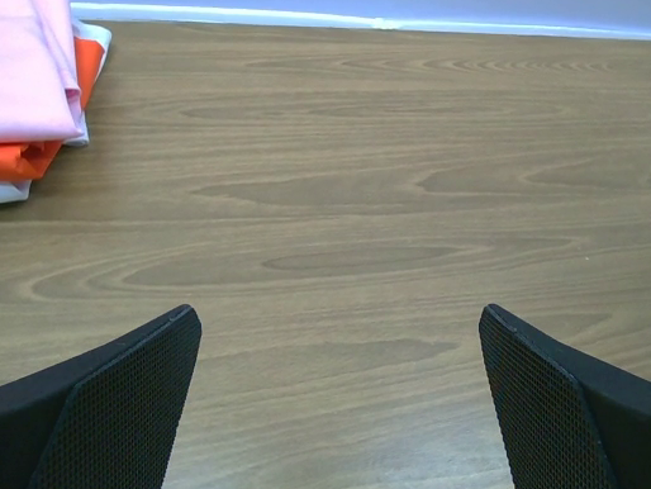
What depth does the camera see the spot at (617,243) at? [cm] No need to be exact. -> 42 cm
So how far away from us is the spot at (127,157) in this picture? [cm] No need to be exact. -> 41 cm
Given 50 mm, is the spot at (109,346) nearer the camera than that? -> No
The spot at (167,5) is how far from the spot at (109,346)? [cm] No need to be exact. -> 53 cm
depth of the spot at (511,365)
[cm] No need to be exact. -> 12 cm
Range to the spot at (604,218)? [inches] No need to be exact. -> 17 in
